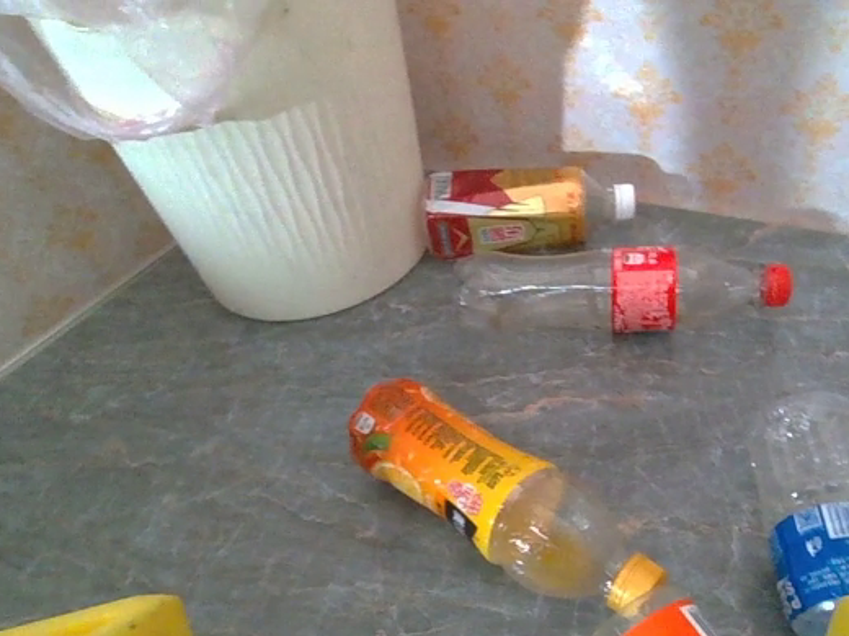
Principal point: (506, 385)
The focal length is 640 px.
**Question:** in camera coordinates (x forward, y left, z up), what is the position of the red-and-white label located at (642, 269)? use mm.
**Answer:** (446, -95, 81)

